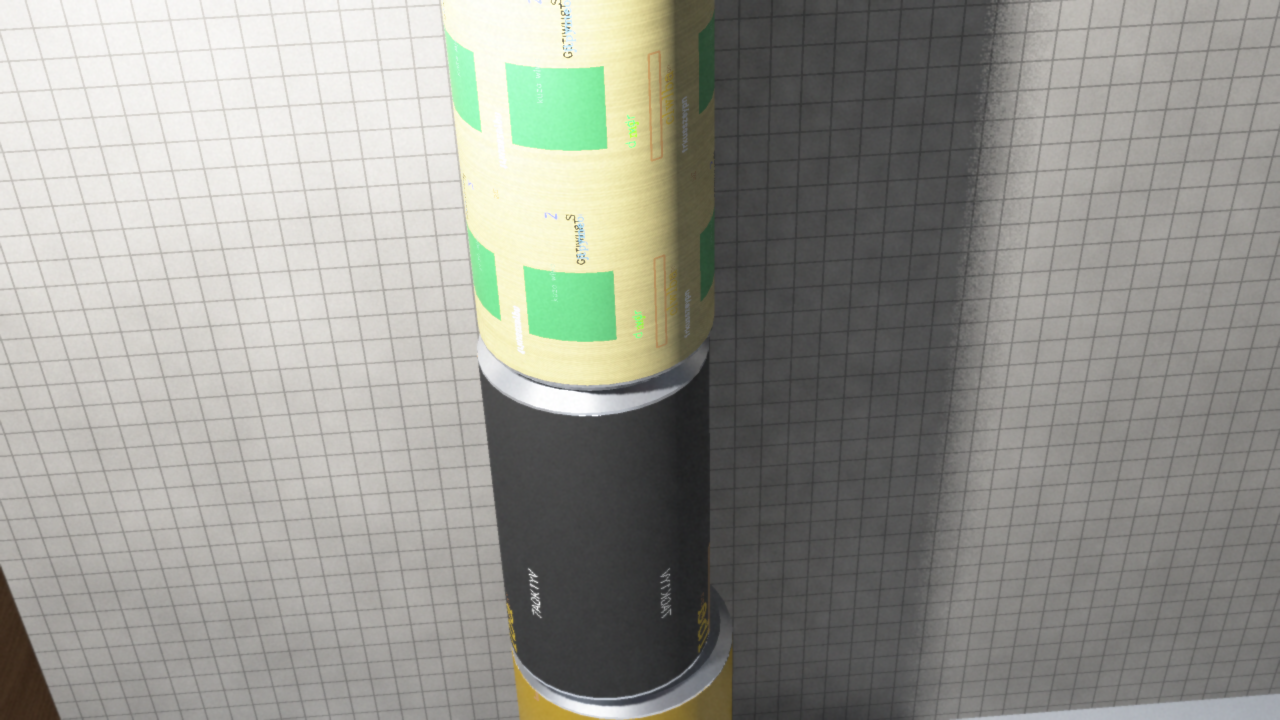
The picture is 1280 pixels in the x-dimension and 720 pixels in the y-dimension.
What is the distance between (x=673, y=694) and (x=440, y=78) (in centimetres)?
20.5

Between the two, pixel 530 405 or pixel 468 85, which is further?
pixel 530 405

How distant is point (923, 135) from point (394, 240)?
0.173 m

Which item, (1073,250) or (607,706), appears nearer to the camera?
(607,706)

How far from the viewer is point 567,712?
474mm

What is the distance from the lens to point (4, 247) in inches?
18.64

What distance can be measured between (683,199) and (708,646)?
17.7 cm

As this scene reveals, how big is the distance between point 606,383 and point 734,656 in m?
0.251

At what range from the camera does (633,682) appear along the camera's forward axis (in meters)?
0.461

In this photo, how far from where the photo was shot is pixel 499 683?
60.9 centimetres

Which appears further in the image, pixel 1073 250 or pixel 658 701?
pixel 1073 250

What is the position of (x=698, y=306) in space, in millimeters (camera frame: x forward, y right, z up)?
(397, 16, 14)

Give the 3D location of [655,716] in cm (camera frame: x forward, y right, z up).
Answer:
(47.2, 0.5, -11.3)

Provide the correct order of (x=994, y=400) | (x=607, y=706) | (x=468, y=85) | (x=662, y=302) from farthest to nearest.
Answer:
(x=994, y=400) > (x=607, y=706) > (x=662, y=302) > (x=468, y=85)

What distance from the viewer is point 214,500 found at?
54.1 centimetres

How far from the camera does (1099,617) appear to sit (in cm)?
61.2

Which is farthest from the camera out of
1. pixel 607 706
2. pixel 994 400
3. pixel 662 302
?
pixel 994 400

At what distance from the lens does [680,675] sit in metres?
0.472

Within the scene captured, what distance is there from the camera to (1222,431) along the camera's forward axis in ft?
1.828

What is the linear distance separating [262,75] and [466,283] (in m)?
0.095

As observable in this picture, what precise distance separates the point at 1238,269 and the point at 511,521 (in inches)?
10.52

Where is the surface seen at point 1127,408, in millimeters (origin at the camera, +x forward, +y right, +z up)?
(547, 179, -18)

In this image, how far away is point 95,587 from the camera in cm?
56.2
